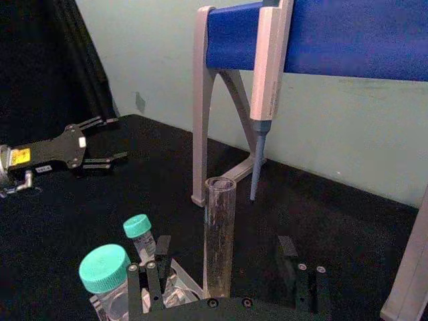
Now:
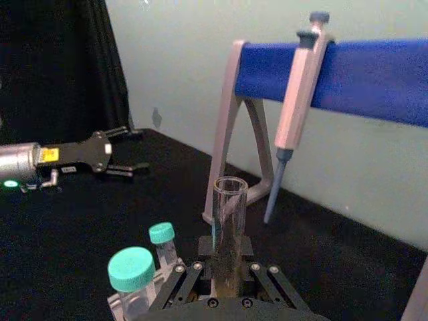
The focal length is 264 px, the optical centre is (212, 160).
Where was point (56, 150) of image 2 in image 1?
[27, 150]
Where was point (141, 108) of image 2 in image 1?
[123, 93]
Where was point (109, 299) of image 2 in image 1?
[91, 299]
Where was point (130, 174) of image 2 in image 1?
[108, 165]
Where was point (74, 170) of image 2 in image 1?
[49, 168]
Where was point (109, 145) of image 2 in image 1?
[83, 138]
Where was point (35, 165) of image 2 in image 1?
[6, 169]
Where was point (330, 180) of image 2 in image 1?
[319, 147]
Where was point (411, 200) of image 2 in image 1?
[402, 159]
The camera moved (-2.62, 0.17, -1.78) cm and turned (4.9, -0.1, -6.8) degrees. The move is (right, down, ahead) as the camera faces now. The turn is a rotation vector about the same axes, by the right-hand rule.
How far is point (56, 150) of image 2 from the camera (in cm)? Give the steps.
Match in image 1: (27, 150)
Lens distortion: small
With the camera's turn undone = (27, 150) rotated by (-4.9, 0.1, 6.8) degrees = (29, 151)
Shift in x = 29 - 56 = -27 px
Pixels from centre = 29 - 212 = -183 px
Depth = (focal length * move right - pixels from centre * move ahead) / shift = (264 * (-2.62) - (-183) * (-1.78)) / (-27) = (-691.68 - 325.74) / (-27) = -1017.42 / (-27) = 37.7 cm
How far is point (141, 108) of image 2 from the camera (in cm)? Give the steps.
Match in image 1: (123, 93)
Lens distortion: small
With the camera's turn undone = (123, 93) rotated by (-4.9, 0.1, 6.8) degrees = (132, 107)
Shift in x = 132 - 141 = -9 px, too small to triangulate
Depth: about 93.0 cm
